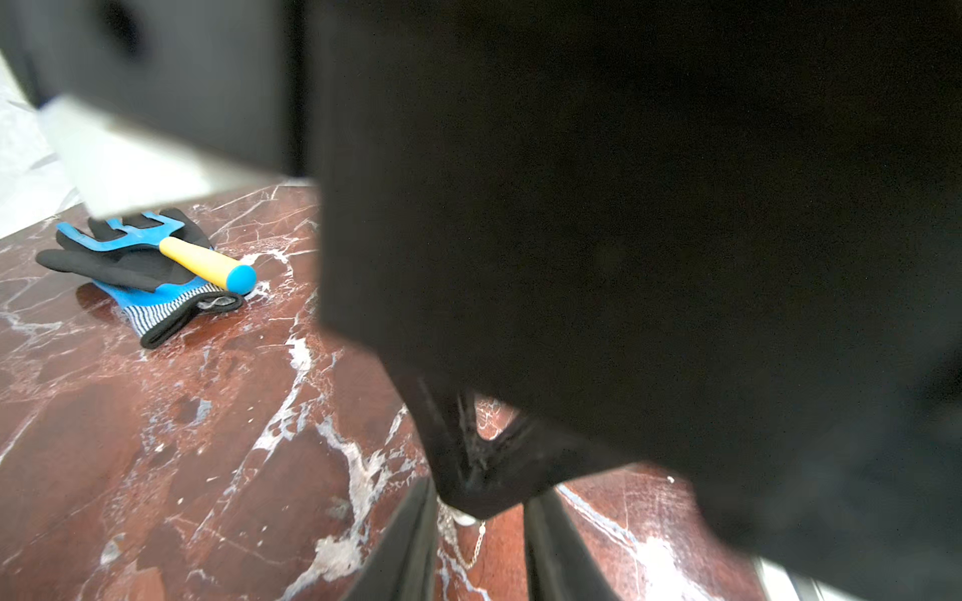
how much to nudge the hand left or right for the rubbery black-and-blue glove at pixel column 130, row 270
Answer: Close to 30.8 centimeters to the left.
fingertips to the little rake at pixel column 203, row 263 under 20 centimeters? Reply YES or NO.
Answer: NO
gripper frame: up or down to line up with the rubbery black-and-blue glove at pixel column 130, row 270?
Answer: In the gripper frame, pointing straight at the rubbery black-and-blue glove at pixel column 130, row 270 requires the gripper to move down.
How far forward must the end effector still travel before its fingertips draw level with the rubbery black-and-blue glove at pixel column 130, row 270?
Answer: The rubbery black-and-blue glove at pixel column 130, row 270 is 21.4 centimeters ahead.
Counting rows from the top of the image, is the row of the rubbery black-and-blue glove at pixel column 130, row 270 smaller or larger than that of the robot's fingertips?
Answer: The row number is smaller for the rubbery black-and-blue glove at pixel column 130, row 270.
